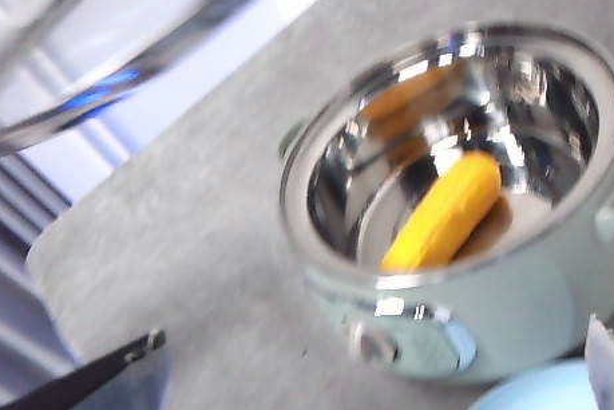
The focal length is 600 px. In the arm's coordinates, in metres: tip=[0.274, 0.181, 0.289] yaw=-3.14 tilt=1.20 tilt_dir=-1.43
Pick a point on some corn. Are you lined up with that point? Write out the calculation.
Corn: at (443, 211)
Spot straight below the gripper: below the picture
Offset right in the picture ~ -0.015 m
Offset up in the picture ~ 0.239 m
Picture right, in the arm's axes = (cos(yaw), sin(yaw)) = (cos(-3.14), sin(-3.14)) = (-1.000, -0.002)
Picture up, in the arm's axes = (-sin(yaw), cos(yaw)) = (0.002, -1.000)
Move = offset right * picture right + offset up * picture up = -0.015 * (-1.000, -0.002) + 0.239 * (0.002, -1.000) = (0.015, -0.239) m
Target = tip + move = (0.274, 0.181) + (0.015, -0.239) = (0.289, -0.058) m
Distance to move = sqrt(0.015**2 + (-0.239)**2) = 0.239 m
Lined up (within 0.02 m)? 0.239 >= 0.02, so no
